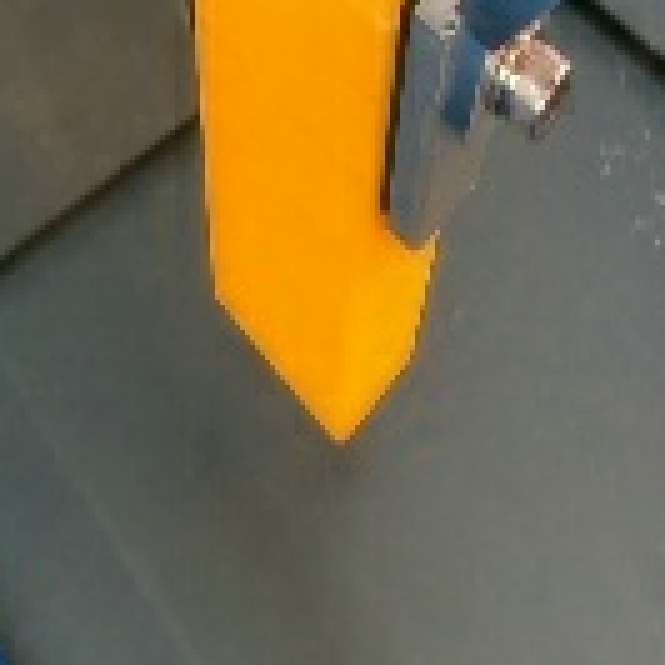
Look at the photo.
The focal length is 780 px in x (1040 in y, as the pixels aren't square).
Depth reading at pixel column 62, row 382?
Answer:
233 millimeters
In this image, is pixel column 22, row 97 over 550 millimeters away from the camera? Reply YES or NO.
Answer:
NO
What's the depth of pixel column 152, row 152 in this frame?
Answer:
274 millimeters
